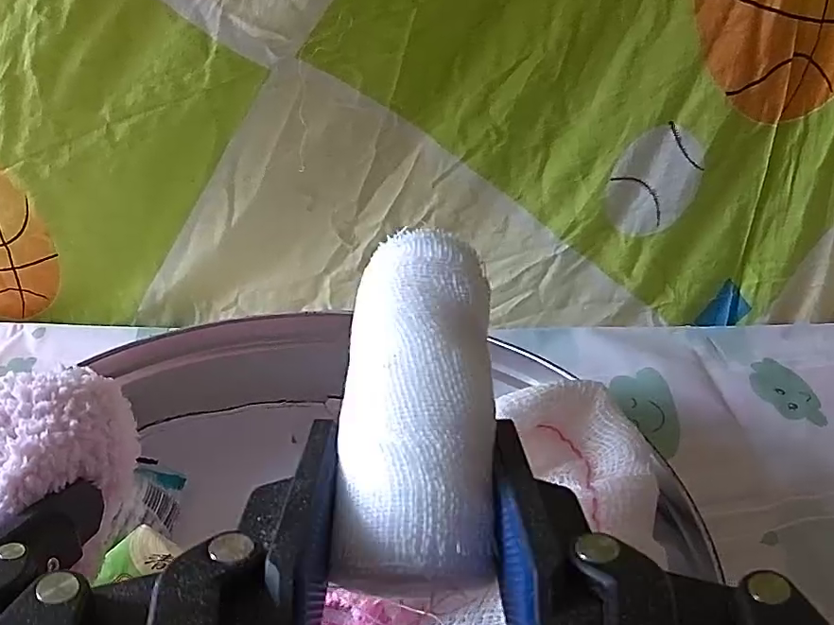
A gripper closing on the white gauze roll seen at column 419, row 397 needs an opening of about 2.9 centimetres.
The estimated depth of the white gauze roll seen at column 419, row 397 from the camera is 10.3 centimetres.
